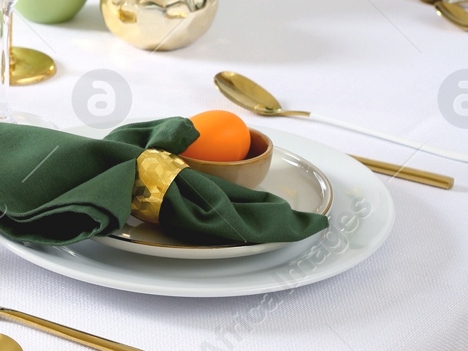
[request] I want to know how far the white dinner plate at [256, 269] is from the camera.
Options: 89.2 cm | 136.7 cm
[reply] 136.7 cm
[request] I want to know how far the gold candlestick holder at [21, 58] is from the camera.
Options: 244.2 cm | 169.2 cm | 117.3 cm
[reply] 169.2 cm
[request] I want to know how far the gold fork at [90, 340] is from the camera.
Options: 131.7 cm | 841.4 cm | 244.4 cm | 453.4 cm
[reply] 131.7 cm
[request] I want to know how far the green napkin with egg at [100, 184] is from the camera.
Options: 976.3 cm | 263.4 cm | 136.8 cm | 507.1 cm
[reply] 136.8 cm
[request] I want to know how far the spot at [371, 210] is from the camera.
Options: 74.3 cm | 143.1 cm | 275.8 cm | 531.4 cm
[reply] 143.1 cm
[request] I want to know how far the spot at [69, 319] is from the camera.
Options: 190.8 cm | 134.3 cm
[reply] 134.3 cm
